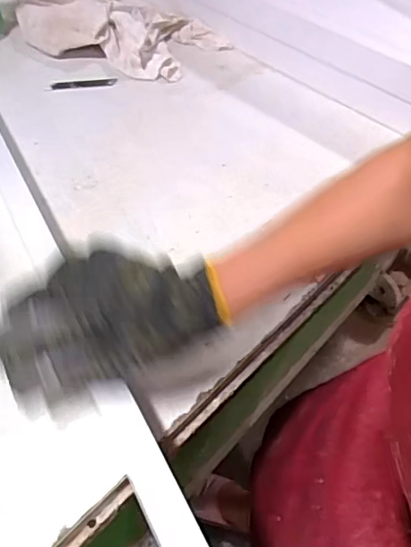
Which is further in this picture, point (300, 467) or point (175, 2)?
point (175, 2)

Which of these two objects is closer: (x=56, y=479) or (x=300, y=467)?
(x=56, y=479)

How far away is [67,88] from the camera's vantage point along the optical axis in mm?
740

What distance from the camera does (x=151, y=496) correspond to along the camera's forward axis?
375 mm

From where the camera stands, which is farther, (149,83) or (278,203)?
(149,83)

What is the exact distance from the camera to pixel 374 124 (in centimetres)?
65.5

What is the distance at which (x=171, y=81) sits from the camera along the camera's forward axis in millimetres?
745

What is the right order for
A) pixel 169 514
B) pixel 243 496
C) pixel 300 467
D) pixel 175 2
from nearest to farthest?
1. pixel 169 514
2. pixel 300 467
3. pixel 175 2
4. pixel 243 496

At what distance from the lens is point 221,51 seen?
2.593 feet

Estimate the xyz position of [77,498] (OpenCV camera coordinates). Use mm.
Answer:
(-96, 167, 396)

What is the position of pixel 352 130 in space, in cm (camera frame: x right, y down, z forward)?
(18.8, -18.4, 65.8)

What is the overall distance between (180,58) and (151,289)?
0.51 m

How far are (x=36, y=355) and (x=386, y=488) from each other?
0.26 m

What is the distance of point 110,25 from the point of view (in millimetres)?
778

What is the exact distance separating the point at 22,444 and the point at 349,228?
0.31m

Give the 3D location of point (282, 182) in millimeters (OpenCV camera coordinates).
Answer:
(91, -109, 614)

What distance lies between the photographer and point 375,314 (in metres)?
1.44

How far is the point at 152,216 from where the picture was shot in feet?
1.87

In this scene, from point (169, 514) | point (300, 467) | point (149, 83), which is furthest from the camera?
point (149, 83)

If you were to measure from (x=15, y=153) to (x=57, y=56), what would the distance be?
0.25 meters

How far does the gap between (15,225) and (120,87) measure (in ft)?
0.97

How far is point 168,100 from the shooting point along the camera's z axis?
0.71 meters

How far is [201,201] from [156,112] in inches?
7.10
